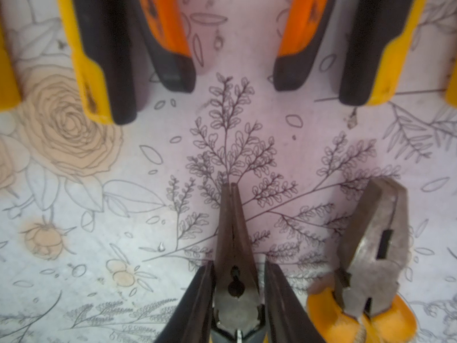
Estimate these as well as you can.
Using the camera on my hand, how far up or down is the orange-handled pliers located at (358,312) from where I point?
0.2 inches down in the tool frame.

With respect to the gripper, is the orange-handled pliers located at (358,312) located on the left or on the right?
Right, I think.

